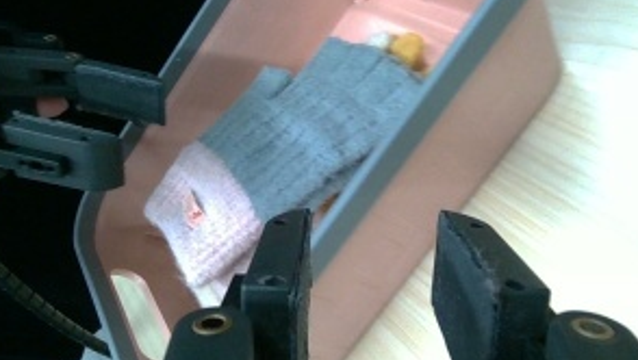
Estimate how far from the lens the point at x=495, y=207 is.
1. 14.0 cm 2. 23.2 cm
2
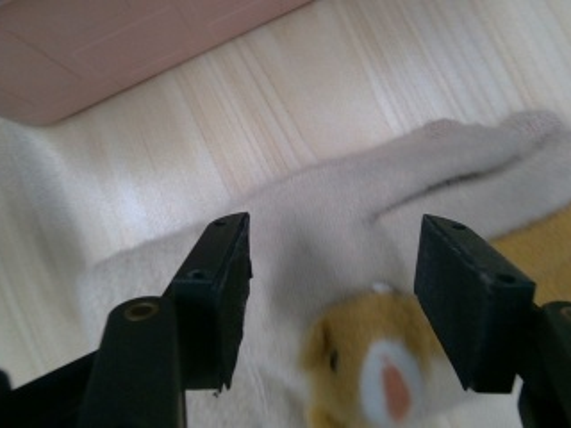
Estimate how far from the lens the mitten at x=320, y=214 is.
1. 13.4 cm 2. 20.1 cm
1
